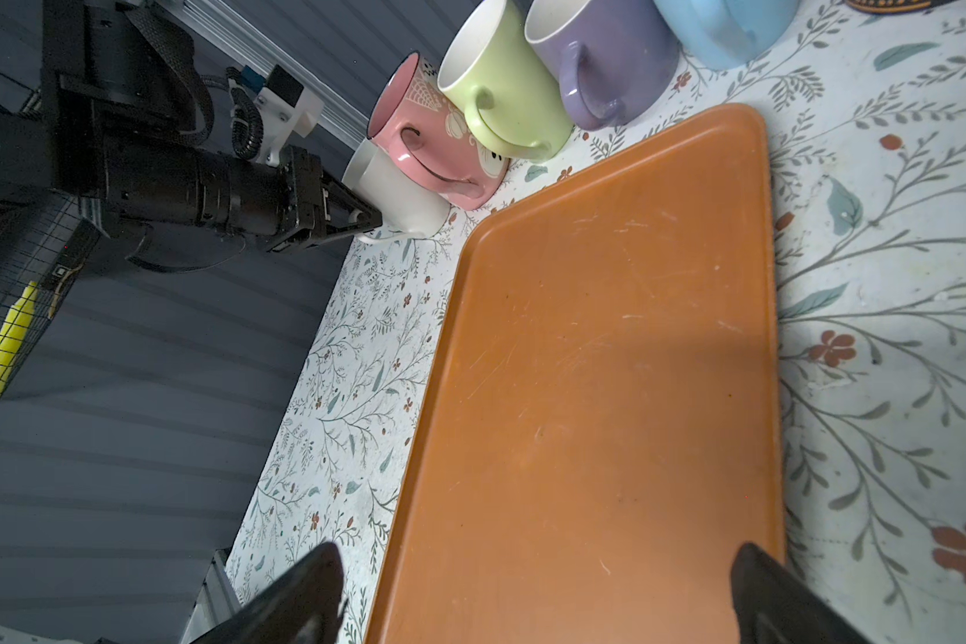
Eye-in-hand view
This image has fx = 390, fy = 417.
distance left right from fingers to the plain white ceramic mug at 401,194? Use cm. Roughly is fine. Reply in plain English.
Measured left/right from the fingertips, the plain white ceramic mug at 401,194 sits 14 centimeters to the left.
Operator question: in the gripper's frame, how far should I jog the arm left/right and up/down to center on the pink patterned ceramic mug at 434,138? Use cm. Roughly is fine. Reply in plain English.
In the end effector's frame, pointing the fingers straight at the pink patterned ceramic mug at 434,138 calls for a shift of 9 centimeters to the left and 8 centimeters up.
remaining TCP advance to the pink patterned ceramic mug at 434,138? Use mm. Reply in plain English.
Along the gripper's pointing direction, the pink patterned ceramic mug at 434,138 lies ahead of the fingertips by 332 millimeters.
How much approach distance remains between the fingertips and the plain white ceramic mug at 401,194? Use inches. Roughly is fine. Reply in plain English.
The approach depth from the fingertips to the plain white ceramic mug at 401,194 is about 15 inches.
